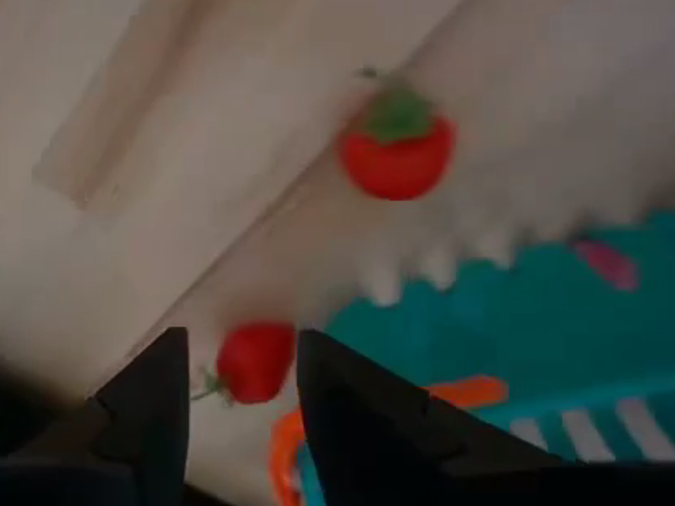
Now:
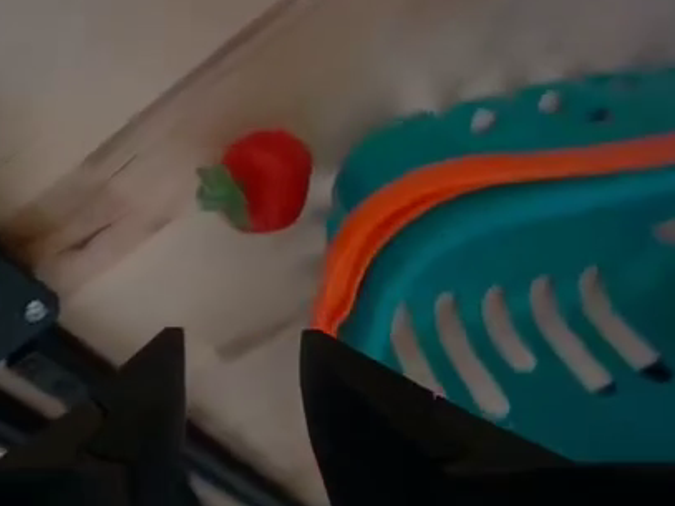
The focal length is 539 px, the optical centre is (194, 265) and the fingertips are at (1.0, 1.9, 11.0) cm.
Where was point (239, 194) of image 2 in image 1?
[229, 379]
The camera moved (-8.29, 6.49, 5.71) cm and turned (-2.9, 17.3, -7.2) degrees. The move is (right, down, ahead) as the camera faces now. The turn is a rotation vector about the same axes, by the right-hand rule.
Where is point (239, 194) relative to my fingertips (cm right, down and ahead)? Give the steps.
Match in image 1: (229, 379)
Lens distortion: small
Without the rotation = (229, 379) rotated by (2.9, -17.3, 7.2) degrees = (51, 347)
Parallax in x = 51 - 239 = -188 px
Pixels from centre = 51 - 194 = -143 px
Depth = (focal length * move right - pixels from centre * move ahead) / parallax = (539 * (-8.29) - (-143) * 5.71) / (-188) = (-4468.31 - (-816.53)) / (-188) = -3651.78 / (-188) = 19.4 cm
Right of the camera = (x - centre x) * depth / focal length = (239 - 194) * 19.4 / 539 = 1.6 cm
Down from the camera = (y - centre y) * depth / focal length = (194 - 265) * 19.4 / 539 = -2.6 cm
Offset = (right, down, depth) - fingertips = (1.6, -2.6, 19.4) - (1.0, 1.9, 11.0) = (0.6, -4.5, 8.4) cm
If I closed now, would that point be between the fingertips? no
